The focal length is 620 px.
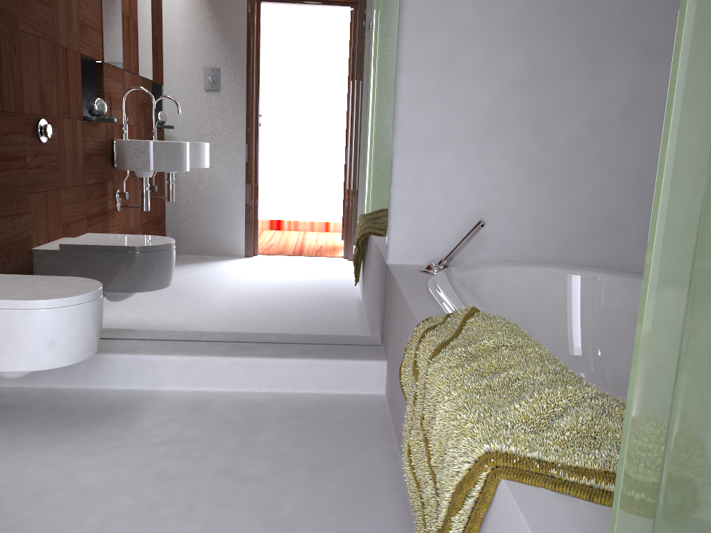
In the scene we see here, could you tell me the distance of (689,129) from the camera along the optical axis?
503 millimetres

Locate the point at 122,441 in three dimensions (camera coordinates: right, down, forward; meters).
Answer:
(-0.69, 0.52, 1.82)

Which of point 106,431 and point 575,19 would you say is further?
point 575,19

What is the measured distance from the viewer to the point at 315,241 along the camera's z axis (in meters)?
2.29

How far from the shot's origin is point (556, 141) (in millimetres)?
2286

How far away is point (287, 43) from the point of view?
2.15 meters

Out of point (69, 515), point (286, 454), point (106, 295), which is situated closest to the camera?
point (69, 515)

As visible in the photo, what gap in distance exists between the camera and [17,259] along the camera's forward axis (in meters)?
2.25

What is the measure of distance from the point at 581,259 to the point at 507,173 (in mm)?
449

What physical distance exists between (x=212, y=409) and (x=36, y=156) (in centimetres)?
110

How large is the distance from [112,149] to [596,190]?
1784 millimetres

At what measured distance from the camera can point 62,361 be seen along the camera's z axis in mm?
1735

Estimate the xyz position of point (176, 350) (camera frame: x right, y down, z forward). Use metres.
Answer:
(-0.65, 0.31, 2.24)

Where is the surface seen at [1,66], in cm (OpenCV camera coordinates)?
(-122, -69, 212)

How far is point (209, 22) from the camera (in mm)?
2128

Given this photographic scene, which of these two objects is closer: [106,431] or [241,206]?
[106,431]

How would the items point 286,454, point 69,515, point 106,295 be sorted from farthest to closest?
point 106,295 > point 286,454 > point 69,515

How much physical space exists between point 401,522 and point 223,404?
2.77 feet

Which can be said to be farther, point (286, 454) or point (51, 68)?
point (51, 68)

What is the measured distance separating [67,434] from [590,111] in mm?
2080

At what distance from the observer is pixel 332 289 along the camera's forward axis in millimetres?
2331

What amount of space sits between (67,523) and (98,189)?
1.21 meters

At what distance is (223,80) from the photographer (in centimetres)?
217
